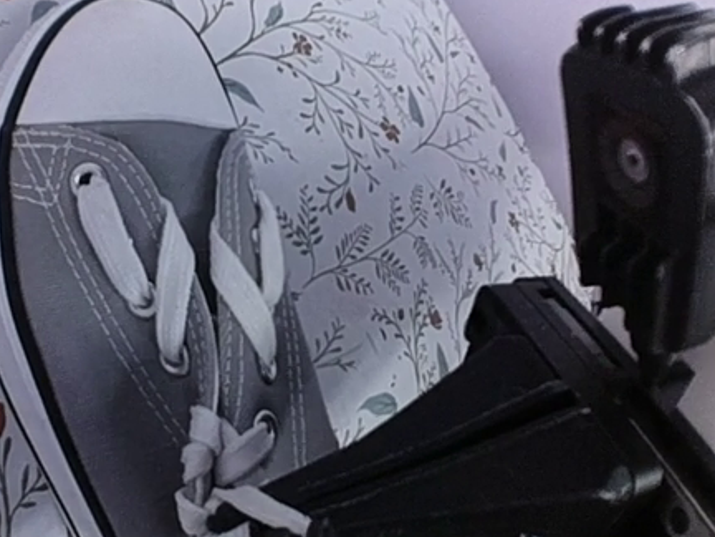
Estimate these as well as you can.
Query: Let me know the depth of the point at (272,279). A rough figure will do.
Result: 0.14 metres.
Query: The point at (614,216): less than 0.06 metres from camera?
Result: No.
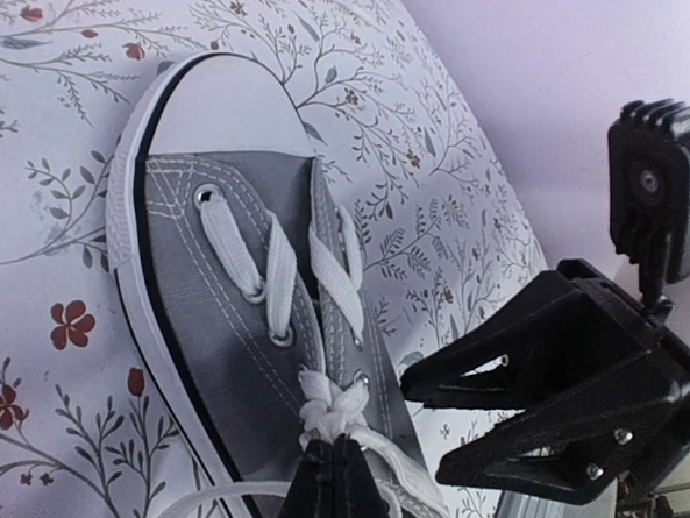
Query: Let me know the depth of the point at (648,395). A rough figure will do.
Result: 0.09 metres.
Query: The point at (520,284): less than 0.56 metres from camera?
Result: Yes.
